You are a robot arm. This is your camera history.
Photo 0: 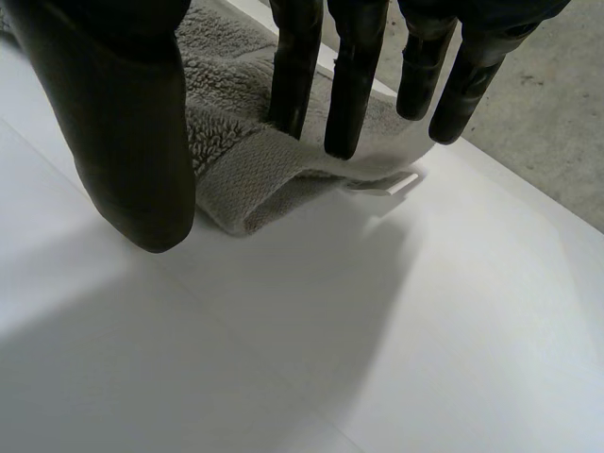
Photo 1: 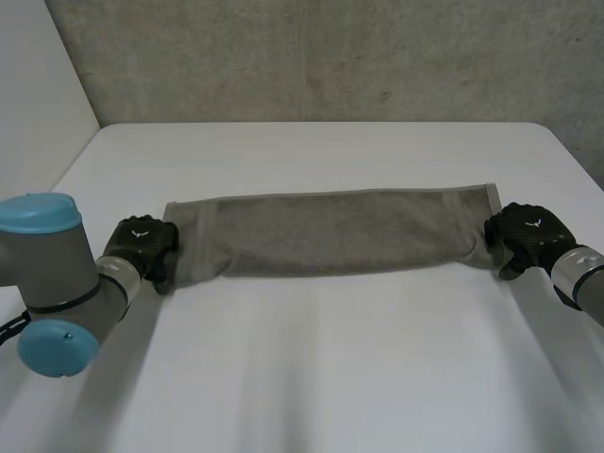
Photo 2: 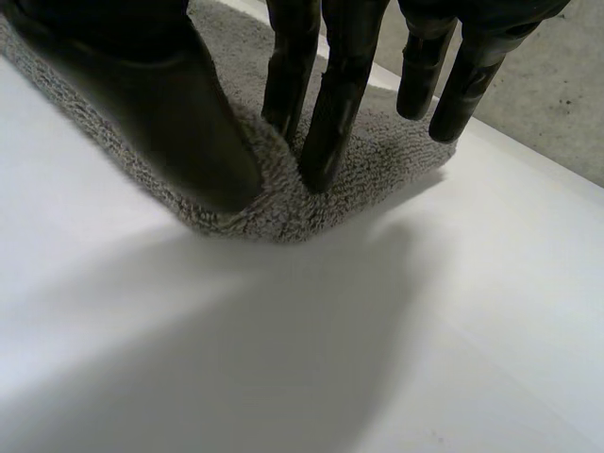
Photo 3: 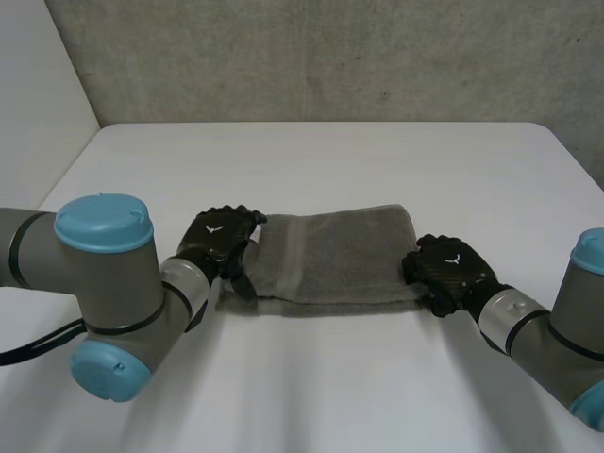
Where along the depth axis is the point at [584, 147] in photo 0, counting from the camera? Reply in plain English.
Roughly 491 mm from the viewpoint.

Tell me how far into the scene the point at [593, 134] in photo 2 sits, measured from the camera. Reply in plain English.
Maybe 524 mm.

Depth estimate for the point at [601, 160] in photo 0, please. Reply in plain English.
Depth: 487 mm.

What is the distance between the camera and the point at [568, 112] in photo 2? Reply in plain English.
The depth is 536 mm.

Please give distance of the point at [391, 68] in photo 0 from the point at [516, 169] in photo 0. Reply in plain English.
I'd say 238 mm.

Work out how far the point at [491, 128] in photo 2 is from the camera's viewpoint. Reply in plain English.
Its depth is about 584 mm.

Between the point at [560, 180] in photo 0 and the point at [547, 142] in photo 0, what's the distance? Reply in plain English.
approx 58 mm

